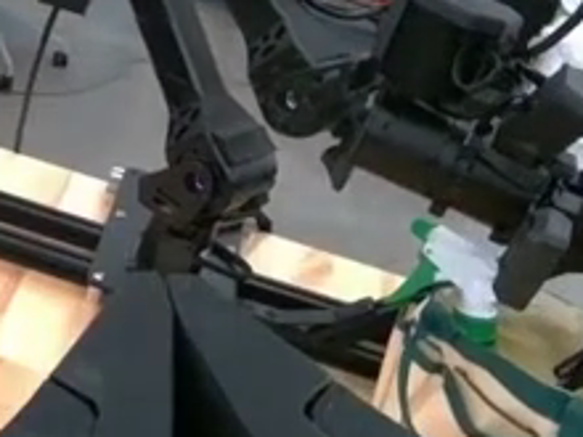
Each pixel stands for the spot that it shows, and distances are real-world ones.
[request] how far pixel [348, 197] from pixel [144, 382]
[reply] 301.0 centimetres
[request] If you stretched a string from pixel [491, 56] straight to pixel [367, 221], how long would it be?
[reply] 241.5 centimetres
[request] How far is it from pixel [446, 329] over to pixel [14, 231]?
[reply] 35.6 centimetres
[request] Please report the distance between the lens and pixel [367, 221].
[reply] 296.3 centimetres
